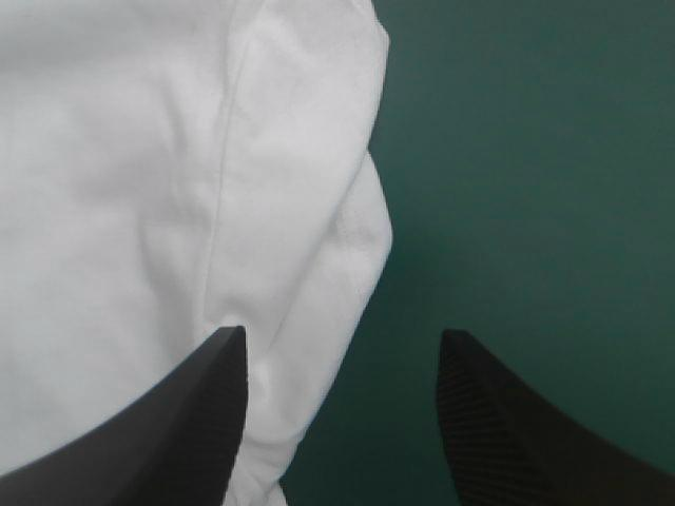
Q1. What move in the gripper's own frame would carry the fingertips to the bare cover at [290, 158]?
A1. 2.0 centimeters to the left / 2.7 centimeters up / 9.7 centimeters forward.

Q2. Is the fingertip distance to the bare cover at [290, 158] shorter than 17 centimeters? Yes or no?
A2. Yes.

